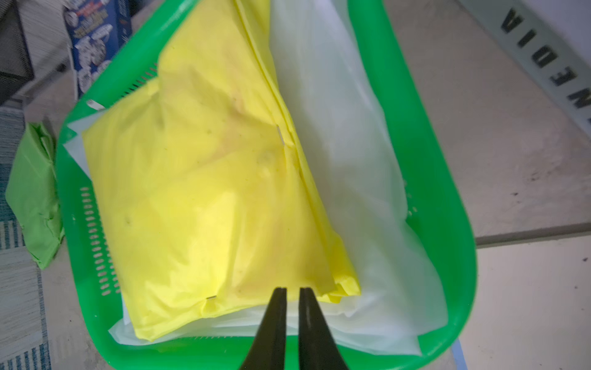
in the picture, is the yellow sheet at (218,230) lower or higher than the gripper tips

Higher.

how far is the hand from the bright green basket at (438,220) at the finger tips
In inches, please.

3.1 inches.

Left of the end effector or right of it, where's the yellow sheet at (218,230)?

Left.

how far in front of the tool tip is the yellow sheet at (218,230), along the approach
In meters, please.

0.045 meters.

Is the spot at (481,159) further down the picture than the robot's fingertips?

No.

